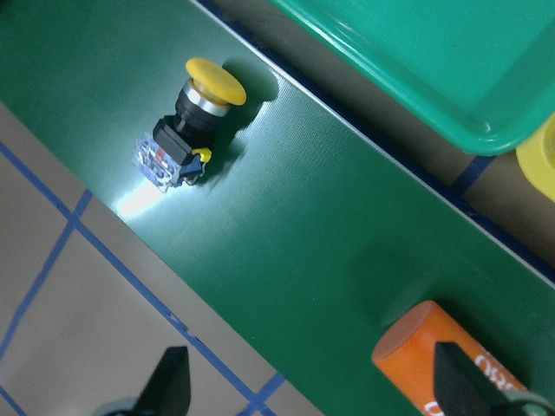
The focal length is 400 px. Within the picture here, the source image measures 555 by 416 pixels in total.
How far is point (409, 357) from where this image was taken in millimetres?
208

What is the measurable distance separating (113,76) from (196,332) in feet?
0.742

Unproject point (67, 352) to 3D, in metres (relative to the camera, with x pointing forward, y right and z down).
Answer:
(0.428, -0.226, 0.154)

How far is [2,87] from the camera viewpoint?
317 mm

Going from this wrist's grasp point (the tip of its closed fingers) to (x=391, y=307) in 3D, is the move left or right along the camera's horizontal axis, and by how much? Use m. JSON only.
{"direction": "right", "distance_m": 0.054}

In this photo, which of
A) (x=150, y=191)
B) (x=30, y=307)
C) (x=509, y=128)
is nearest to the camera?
(x=509, y=128)

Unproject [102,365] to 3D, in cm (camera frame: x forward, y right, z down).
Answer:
(41.2, -18.1, 16.1)

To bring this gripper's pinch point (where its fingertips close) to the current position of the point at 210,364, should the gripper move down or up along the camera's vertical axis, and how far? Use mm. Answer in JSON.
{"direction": "down", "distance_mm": 85}

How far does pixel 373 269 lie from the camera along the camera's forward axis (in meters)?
0.238

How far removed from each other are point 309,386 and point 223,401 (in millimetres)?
141

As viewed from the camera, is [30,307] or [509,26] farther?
[30,307]

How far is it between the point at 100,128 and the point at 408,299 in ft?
0.791

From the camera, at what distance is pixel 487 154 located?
24.0 centimetres

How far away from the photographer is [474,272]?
0.718 feet

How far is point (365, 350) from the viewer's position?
247 mm

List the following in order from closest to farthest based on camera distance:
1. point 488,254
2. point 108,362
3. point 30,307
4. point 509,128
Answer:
point 488,254 → point 509,128 → point 108,362 → point 30,307

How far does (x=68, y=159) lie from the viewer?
0.302 meters

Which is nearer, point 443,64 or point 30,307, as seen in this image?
point 443,64

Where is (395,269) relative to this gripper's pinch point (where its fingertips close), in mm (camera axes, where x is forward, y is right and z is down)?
(74, 55, -22)

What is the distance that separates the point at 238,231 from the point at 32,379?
1.185 ft

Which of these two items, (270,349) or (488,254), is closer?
(488,254)

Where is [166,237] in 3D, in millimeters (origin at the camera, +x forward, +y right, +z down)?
(285, -80, 20)

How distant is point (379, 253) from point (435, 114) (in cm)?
9.3

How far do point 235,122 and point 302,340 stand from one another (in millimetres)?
146

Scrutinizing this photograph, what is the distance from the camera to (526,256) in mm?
266

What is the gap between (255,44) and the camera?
31.3 centimetres

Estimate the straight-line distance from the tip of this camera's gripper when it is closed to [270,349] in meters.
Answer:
0.110
